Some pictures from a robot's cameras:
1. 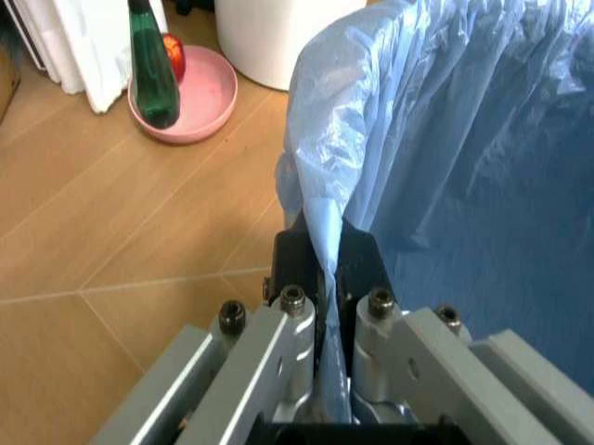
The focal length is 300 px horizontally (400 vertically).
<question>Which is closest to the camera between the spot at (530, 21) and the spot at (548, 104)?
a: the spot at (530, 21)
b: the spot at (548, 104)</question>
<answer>a</answer>
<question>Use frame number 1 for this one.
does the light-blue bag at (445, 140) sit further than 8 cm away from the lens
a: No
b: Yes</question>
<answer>b</answer>
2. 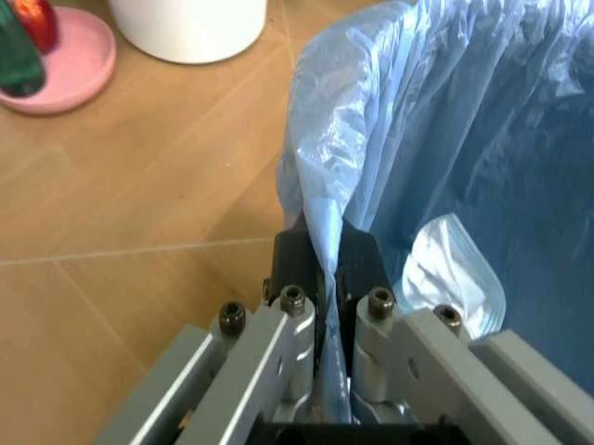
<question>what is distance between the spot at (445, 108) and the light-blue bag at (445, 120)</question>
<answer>0.6 cm.</answer>
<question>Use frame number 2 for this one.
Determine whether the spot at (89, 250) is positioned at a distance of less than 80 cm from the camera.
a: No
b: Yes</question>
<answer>b</answer>
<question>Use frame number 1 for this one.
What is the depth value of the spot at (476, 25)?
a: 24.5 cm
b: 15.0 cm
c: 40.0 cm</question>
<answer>b</answer>
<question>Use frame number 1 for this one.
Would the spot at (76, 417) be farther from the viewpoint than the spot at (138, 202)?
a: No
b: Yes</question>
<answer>a</answer>
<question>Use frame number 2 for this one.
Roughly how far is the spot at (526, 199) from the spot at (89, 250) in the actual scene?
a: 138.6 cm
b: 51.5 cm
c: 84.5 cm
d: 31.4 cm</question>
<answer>b</answer>
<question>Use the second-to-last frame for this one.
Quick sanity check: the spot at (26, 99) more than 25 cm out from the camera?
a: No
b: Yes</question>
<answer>b</answer>
